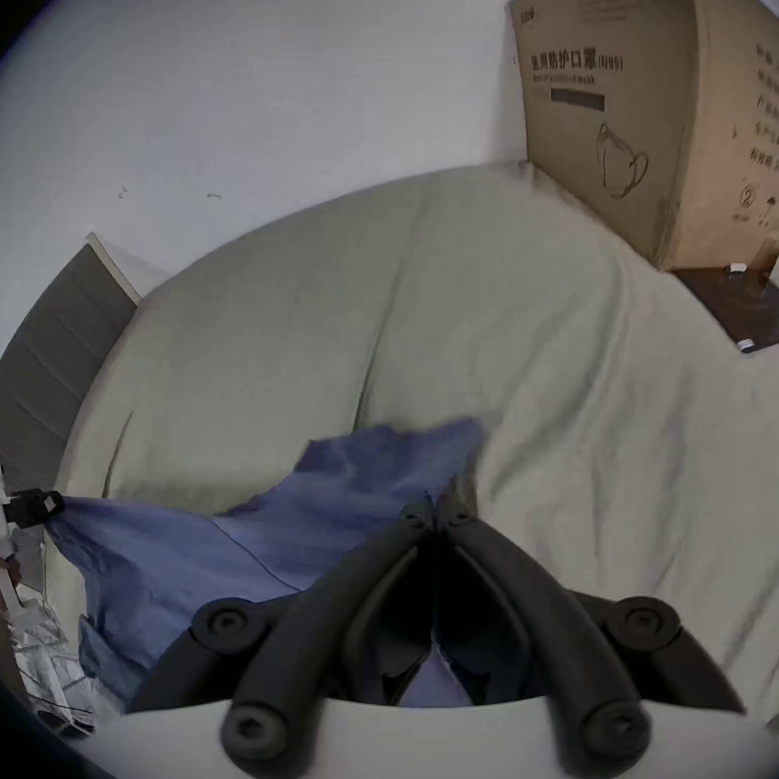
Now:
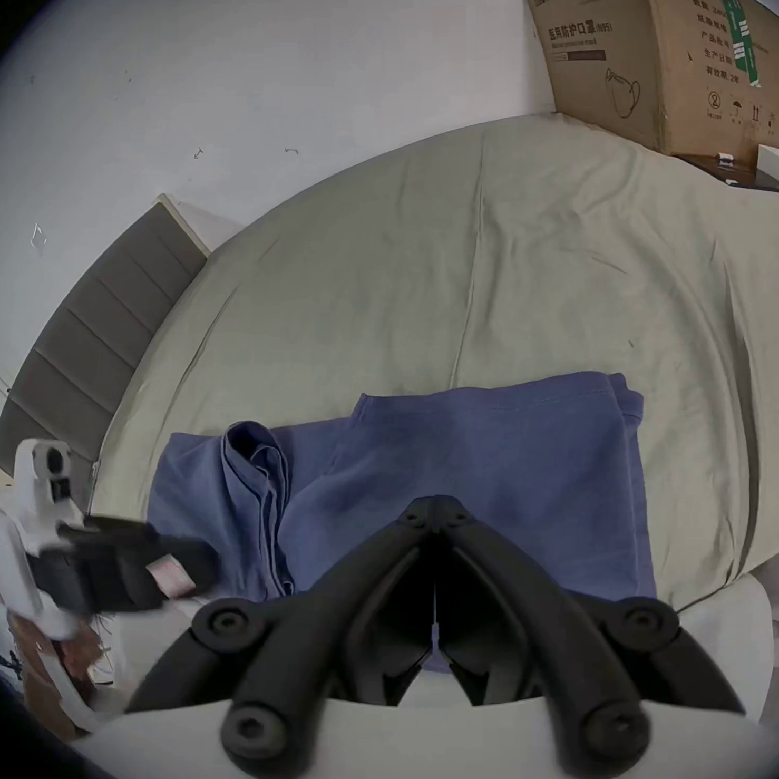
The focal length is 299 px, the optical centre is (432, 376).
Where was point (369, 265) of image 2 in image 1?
[226, 487]
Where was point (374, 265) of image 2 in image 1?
[229, 490]
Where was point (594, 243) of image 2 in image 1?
hidden
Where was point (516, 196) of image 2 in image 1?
[411, 398]
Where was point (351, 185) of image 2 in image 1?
[259, 266]
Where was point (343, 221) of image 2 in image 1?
[225, 354]
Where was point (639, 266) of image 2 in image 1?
hidden
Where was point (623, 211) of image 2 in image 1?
[561, 474]
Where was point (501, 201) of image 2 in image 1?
[388, 407]
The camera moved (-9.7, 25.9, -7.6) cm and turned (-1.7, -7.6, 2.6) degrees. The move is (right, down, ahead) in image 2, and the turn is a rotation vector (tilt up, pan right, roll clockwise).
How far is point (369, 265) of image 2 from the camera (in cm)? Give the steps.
Match in image 1: (226, 487)
Lens distortion: too large to triangulate
Estimated depth: about 35.9 cm
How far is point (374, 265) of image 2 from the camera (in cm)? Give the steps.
Match in image 1: (229, 490)
Lens distortion: too large to triangulate
Estimated depth: about 35.5 cm
